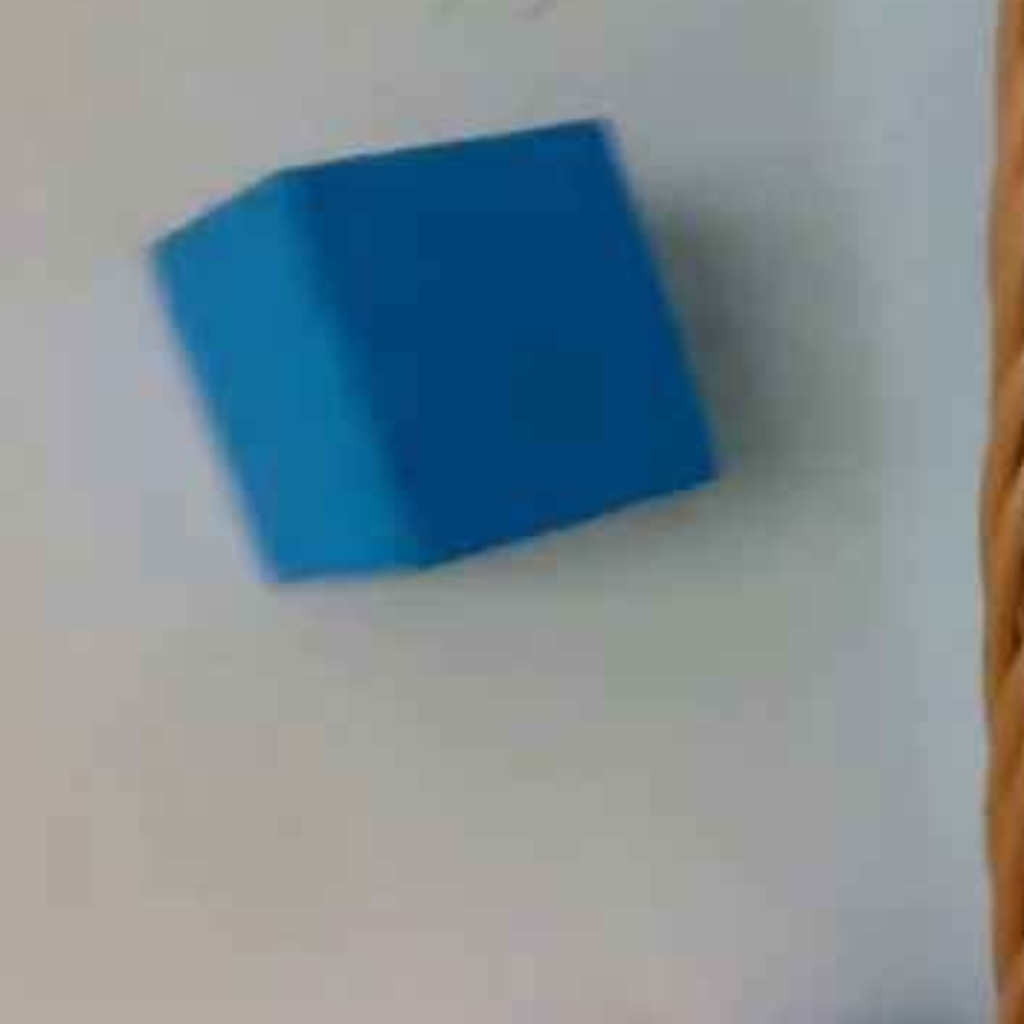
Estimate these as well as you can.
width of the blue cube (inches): 3
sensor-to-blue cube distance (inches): 9
